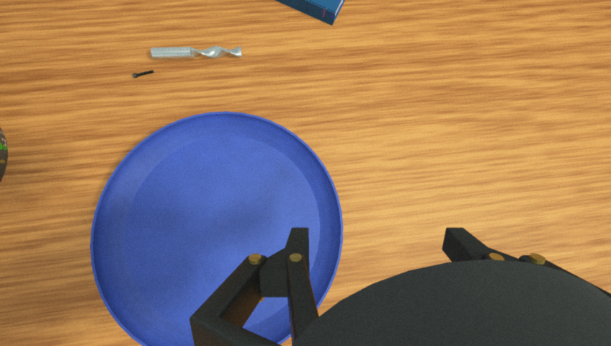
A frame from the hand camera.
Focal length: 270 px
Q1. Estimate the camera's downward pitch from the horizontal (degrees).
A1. 79°

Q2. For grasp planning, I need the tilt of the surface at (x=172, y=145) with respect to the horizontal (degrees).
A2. 30°

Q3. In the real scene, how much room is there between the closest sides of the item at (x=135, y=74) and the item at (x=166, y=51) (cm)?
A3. 1.1cm

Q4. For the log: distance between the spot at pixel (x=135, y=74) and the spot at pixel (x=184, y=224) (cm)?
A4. 15.5cm

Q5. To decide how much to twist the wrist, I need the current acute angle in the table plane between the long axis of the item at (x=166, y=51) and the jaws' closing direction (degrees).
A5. 4°

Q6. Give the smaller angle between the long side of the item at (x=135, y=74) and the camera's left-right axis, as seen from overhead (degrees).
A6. 17°

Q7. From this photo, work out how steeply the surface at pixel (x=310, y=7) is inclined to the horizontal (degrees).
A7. 90°

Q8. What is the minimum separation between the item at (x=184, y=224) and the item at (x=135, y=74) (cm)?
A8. 6.8cm

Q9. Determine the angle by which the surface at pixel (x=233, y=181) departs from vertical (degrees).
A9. 90°

